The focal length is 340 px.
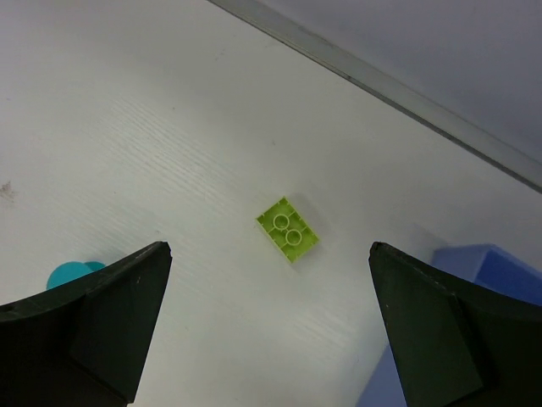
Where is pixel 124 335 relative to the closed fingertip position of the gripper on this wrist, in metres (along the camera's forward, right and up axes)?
(-0.044, -0.046, -0.022)

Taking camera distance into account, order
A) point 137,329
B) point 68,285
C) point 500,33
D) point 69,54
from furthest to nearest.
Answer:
point 69,54 > point 500,33 > point 137,329 > point 68,285

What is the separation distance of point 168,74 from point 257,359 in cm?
26.7

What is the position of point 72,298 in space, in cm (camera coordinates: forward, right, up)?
(8.3, -4.9, -2.4)

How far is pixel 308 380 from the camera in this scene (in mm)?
271

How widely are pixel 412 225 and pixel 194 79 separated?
0.240m

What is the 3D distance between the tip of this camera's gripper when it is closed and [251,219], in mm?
144

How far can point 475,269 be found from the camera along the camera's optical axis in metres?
0.218

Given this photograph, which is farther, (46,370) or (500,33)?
(500,33)

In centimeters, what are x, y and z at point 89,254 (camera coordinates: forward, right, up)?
(28.4, -15.3, -4.5)

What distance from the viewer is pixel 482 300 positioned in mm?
79

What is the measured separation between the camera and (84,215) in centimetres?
29.0

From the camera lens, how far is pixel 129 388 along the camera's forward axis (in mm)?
109

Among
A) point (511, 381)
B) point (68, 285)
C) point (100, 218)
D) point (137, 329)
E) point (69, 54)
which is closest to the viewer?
point (511, 381)

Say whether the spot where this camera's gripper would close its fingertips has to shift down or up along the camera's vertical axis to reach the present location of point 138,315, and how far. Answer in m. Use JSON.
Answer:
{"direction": "down", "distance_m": 0.019}

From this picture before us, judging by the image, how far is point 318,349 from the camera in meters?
0.275

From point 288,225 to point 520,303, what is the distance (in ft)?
0.655

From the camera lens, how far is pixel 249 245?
0.288 metres

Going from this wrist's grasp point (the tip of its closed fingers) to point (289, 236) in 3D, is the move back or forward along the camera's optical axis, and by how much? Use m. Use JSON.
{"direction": "forward", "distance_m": 0.127}

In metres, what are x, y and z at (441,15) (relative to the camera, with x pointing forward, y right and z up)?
(0.250, 0.132, 0.141)

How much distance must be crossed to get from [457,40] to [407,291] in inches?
9.57

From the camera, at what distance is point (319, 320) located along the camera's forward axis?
0.279 meters

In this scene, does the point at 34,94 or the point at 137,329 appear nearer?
the point at 137,329

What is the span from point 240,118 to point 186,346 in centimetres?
20.3

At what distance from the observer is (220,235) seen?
0.949 ft

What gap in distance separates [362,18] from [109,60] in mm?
237

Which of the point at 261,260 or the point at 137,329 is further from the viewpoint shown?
the point at 261,260
